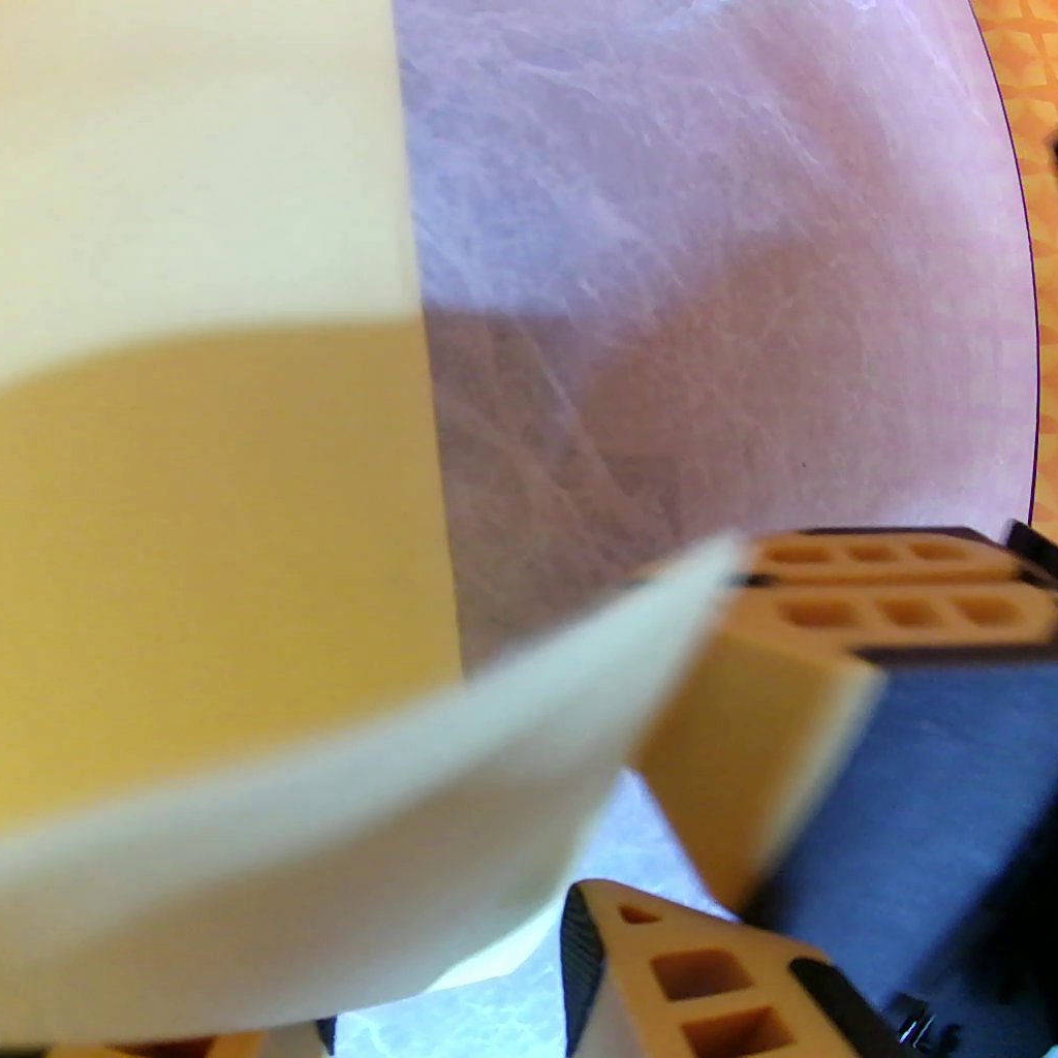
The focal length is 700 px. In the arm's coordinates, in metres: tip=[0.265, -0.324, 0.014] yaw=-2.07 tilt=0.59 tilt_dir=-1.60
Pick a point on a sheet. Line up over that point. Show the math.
Sheet: at (82, 208)
Where the gripper would land: (377, 858)
Error right in the image ≈ -0.036 m
Error up in the image ≈ 0.086 m
Image right, in the arm's axes = (cos(yaw), sin(yaw)) = (cos(-2.07), sin(-2.07)) = (-0.479, -0.878)
Image up, in the arm's axes = (-sin(yaw), cos(yaw)) = (0.878, -0.479)
Move = error right × image right + error up × image up = -0.036 × (-0.479, -0.878) + 0.086 × (0.878, -0.479) = (0.093, -0.010) m
Target = tip + move = (0.265, -0.324) + (0.093, -0.010) = (0.358, -0.334) m
Distance to move = √(0.093² + (-0.010)²) = 0.094 m
Lined up before the move (within 0.02 m)? 0.094 ≥ 0.02, so no
